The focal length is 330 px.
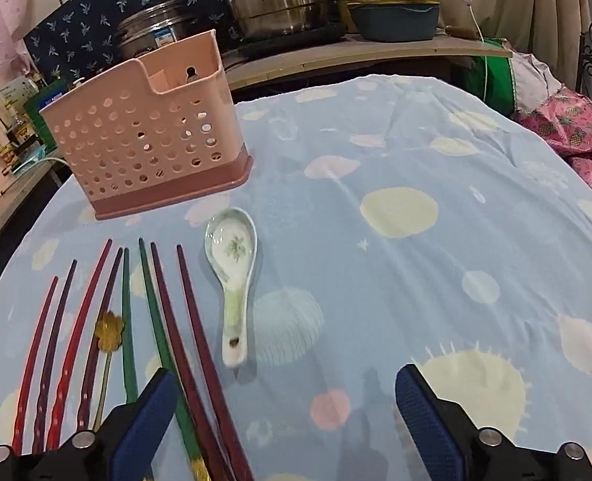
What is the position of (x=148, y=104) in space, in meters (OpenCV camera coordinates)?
(-0.122, -0.118, 0.239)

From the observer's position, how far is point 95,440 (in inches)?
2.32

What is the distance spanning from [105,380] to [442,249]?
8.85 inches

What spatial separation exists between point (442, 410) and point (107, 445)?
0.09 m

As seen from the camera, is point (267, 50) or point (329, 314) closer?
point (329, 314)

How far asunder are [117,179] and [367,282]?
0.838ft

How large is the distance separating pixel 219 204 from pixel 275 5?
26.26 inches

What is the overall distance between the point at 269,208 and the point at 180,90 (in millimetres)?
124

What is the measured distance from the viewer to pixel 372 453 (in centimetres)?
11.3

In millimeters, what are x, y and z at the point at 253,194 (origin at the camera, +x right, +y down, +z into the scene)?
(-35, -38, 269)

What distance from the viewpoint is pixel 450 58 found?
65.9 cm

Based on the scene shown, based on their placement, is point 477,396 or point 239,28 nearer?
point 477,396

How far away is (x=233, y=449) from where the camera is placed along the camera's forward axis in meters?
0.12

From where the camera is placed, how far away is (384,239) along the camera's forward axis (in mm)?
200

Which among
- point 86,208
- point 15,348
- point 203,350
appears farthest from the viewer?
point 86,208

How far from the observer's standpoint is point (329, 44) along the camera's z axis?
72.4cm

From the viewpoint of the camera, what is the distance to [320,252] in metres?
0.20

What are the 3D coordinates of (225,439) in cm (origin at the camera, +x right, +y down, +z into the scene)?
(-3.2, 8.9, 12.6)

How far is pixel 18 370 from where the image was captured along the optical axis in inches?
7.22

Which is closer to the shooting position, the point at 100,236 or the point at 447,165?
the point at 447,165

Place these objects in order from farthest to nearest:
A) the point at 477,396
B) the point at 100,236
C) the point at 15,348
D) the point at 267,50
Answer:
1. the point at 267,50
2. the point at 100,236
3. the point at 15,348
4. the point at 477,396

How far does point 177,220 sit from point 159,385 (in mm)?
203

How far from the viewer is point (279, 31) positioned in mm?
706
